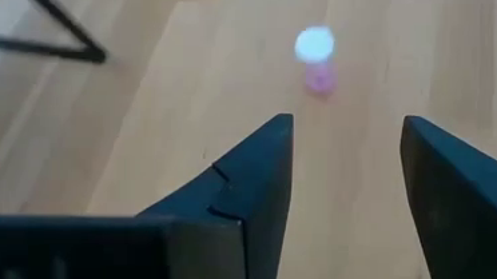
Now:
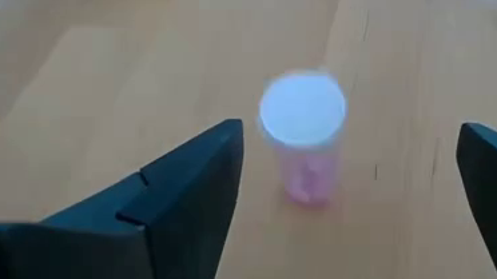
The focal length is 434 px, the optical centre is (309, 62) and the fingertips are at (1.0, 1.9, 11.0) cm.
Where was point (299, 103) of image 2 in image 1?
[312, 43]
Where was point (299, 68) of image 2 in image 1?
[311, 23]
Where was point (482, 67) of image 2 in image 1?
[416, 20]
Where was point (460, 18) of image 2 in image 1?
out of view
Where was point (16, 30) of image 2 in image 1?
[143, 8]
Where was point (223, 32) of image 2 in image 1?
[265, 4]
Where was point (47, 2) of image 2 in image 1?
out of view
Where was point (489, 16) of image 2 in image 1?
out of view
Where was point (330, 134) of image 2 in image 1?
[326, 55]
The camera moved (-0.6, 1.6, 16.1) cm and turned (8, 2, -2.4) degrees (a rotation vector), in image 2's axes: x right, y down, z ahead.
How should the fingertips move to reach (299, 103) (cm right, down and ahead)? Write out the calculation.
In image 1: (312, 43)
Lens distortion: small
Without the rotation = (312, 43) rotated by (-8, -2, 2.4) degrees = (296, 104)
Disparity in x = 296 − 299 = -3 px, too small to triangulate
Depth by eye ≈ 13.5 cm
Right of the camera = (x − centre x) × depth ÷ focal length = (299 − 309) × 13.5 ÷ 434 = -0.3 cm
Down from the camera = (y − centre y) × depth ÷ focal length = (103 − 62) × 13.5 ÷ 434 = 1.3 cm
From the fingertips = (right, down, depth) − fingertips = (-0.3, 1.3, 13.5) − (1.0, 1.9, 11.0) = (-1.3, -0.6, 2.5) cm
Is that point where the fingertips would close? no
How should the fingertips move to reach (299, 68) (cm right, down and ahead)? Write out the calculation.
In image 1: (311, 23)
Lens distortion: small
Without the rotation = (311, 23) rotated by (-8, -2, 2.4) degrees = (296, 84)
Disparity in y = 84 − 68 = 16 px
Pixels from centre = 84 − 62 = 22 px
Depth = (focal length × move down − pixels from centre × move ahead) ÷ disparity = (434 × 1.6 − 22 × 16.1) ÷ 16 = (694.4 − 354.2) ÷ 16 = 340.2 ÷ 16 = 21.3 cm
Right of the camera = (x − centre x) × depth ÷ focal length = (299 − 309) × 21.3 ÷ 434 = -0.5 cm
Down from the camera = (y − centre y) × depth ÷ focal length = (68 − 62) × 21.3 ÷ 434 = 0.3 cm
From the fingertips = (right, down, depth) − fingertips = (-0.5, 0.3, 21.3) − (1.0, 1.9, 11.0) = (-1.5, -1.6, 10.3) cm
Is that point where the fingertips would close? no
